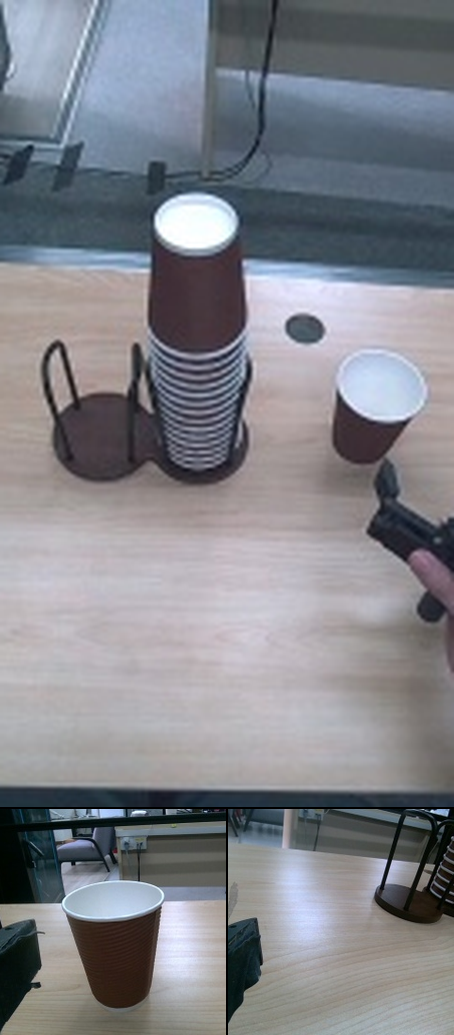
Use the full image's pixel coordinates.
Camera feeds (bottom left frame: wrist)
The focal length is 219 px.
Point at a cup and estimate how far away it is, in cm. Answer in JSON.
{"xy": [113, 945], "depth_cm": 16.5}
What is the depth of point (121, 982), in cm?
18.8
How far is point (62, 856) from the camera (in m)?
3.187
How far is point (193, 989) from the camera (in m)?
0.233
